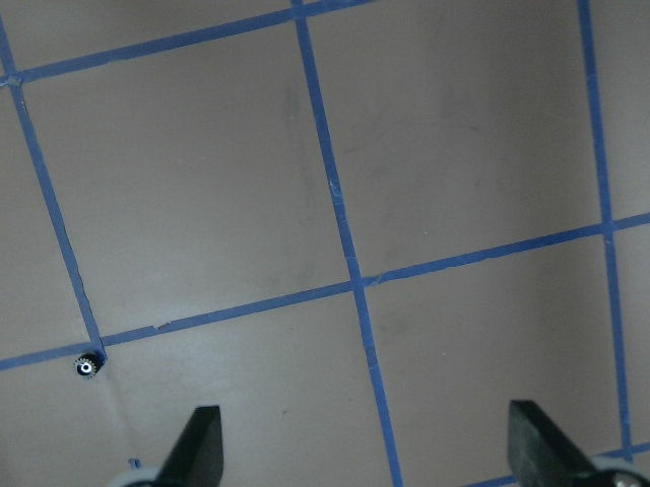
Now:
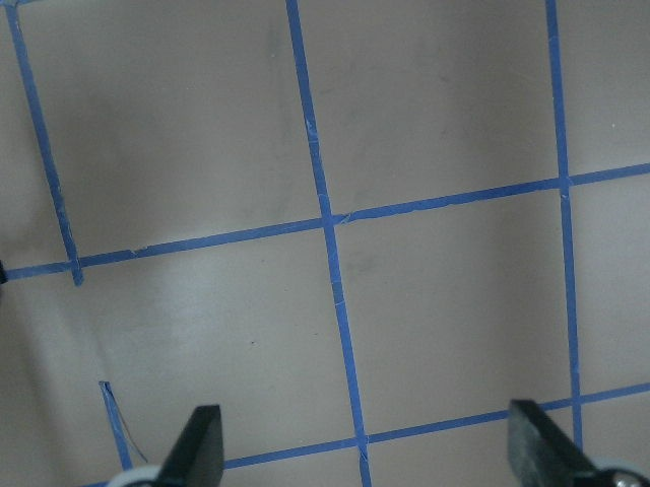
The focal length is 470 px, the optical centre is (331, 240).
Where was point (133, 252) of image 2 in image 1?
[157, 328]
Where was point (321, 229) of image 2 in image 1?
[350, 293]
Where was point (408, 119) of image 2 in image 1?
[438, 173]
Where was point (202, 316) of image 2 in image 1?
[231, 388]
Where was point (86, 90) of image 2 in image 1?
[98, 166]
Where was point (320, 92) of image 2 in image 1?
[342, 152]
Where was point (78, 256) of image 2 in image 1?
[100, 335]
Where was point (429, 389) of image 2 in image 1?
[471, 449]
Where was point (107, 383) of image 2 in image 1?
[137, 460]
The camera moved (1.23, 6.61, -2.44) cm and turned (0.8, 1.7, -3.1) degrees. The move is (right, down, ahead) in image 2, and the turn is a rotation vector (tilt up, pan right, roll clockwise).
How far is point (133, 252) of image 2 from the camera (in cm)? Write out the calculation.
In image 1: (157, 328)
Lens distortion: small
With the camera's turn undone = (157, 328) rotated by (-0.8, -1.7, 3.1) degrees = (136, 326)
Parallax in y = 326 − 252 = 74 px
Pixels from centre = 326 − 240 = 86 px
Depth = (focal length × move down − pixels from centre × move ahead) / parallax = (470 × 6.61 − 86 × (-2.44)) / 74 = (3106.7 − (-209.84)) / 74 = 3316.54 / 74 = 44.8 cm
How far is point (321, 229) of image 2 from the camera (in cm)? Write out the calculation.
In image 1: (350, 293)
Lens distortion: small
With the camera's turn undone = (350, 293) rotated by (-0.8, -1.7, 3.1) degrees = (333, 300)
Parallax in y = 300 − 229 = 71 px
Pixels from centre = 300 − 240 = 60 px
Depth = (focal length × move down − pixels from centre × move ahead) / parallax = (470 × 6.61 − 60 × (-2.44)) / 71 = (3106.7 − (-146.4)) / 71 = 3253.1 / 71 = 45.8 cm
